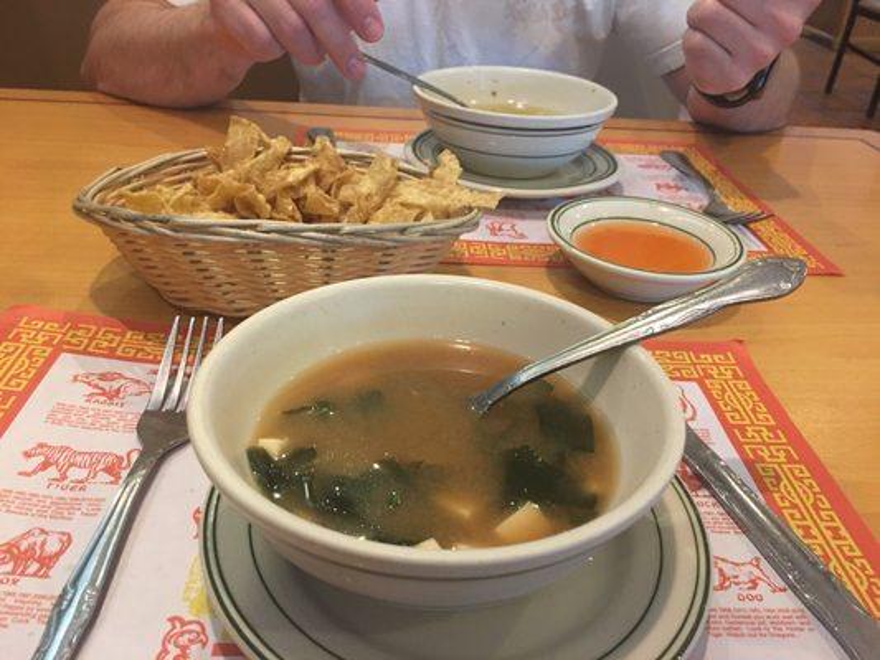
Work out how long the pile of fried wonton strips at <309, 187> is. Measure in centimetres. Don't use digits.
Eighteen centimetres
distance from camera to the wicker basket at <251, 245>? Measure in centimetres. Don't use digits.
Fifty-one centimetres
